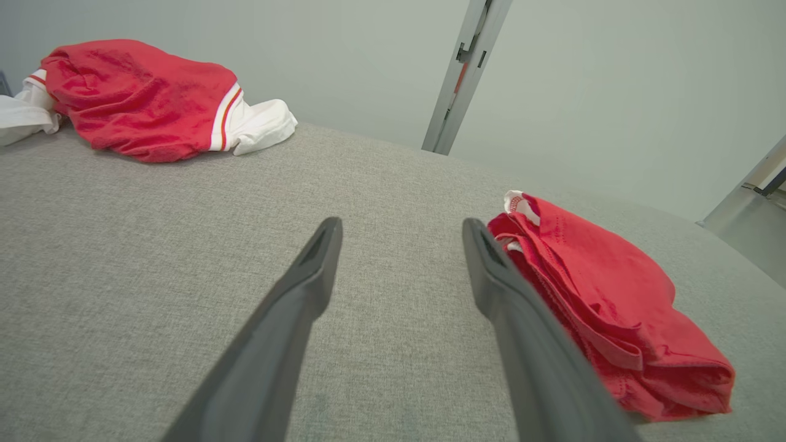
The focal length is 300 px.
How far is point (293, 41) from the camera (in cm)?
60.9
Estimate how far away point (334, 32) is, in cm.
60.4
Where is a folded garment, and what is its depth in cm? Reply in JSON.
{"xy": [601, 301], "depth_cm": 18.6}
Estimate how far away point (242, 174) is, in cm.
28.0
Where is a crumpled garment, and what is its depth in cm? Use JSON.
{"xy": [140, 99], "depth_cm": 27.4}
